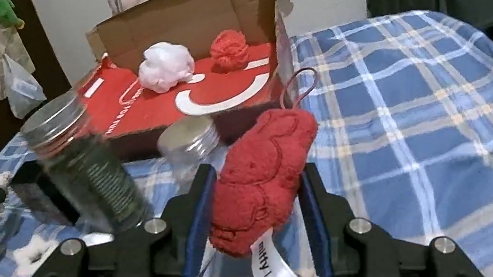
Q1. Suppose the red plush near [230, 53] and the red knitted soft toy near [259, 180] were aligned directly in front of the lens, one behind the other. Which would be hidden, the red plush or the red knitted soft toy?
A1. The red plush.

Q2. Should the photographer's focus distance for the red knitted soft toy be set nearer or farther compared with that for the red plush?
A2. Nearer.

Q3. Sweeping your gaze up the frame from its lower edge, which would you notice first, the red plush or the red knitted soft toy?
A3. The red knitted soft toy.

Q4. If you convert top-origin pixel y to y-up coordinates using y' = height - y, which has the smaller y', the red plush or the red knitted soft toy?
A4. The red knitted soft toy.

